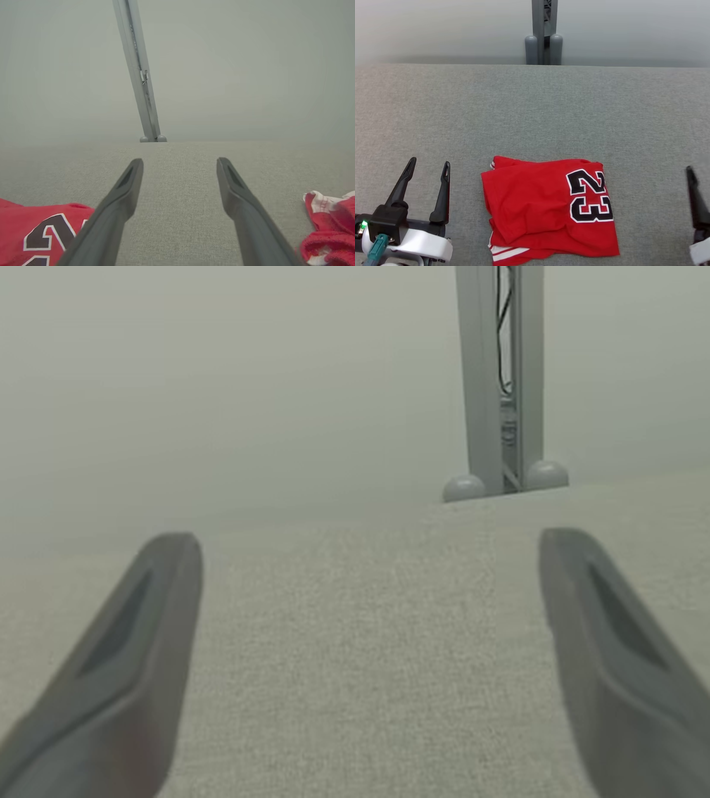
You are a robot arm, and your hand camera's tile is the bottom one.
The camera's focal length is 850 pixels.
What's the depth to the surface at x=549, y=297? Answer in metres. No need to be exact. 0.69 metres
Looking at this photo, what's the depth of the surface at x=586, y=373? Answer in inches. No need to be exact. 29 inches
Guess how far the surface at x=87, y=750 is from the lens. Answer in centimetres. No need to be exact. 7 centimetres
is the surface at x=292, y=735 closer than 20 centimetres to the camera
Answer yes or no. no
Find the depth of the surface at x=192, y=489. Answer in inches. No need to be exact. 30 inches
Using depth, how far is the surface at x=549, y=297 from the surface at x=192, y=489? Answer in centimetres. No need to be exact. 35 centimetres
